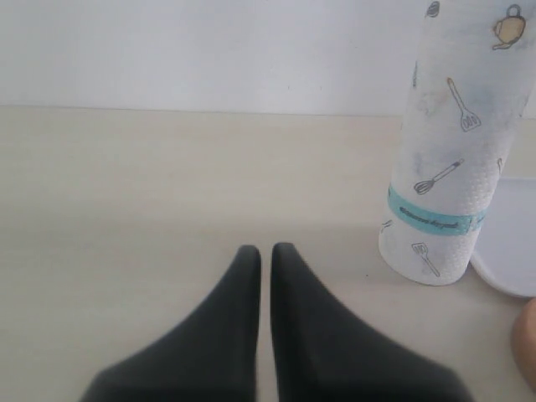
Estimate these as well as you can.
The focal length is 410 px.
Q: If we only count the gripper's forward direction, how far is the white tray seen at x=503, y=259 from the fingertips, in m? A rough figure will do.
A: 0.25 m
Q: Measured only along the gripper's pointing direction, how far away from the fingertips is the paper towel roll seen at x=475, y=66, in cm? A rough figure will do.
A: 18 cm
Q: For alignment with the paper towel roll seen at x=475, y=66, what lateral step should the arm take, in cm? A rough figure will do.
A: right: 13 cm
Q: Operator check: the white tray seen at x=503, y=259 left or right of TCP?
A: right
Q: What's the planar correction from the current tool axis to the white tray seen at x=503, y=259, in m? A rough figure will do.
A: right: 0.23 m; down: 0.14 m
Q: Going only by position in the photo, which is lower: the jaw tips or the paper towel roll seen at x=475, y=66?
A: the jaw tips
